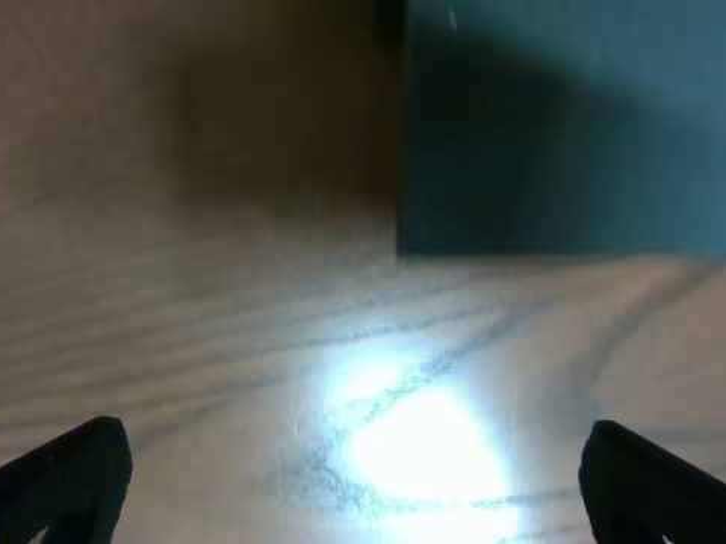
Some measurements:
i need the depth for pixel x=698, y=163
16.0 cm
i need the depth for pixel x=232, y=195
15.9 cm
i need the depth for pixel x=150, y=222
15.9 cm
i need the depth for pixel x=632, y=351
17.1 cm
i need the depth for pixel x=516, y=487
17.9 cm
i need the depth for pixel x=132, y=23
14.9 cm
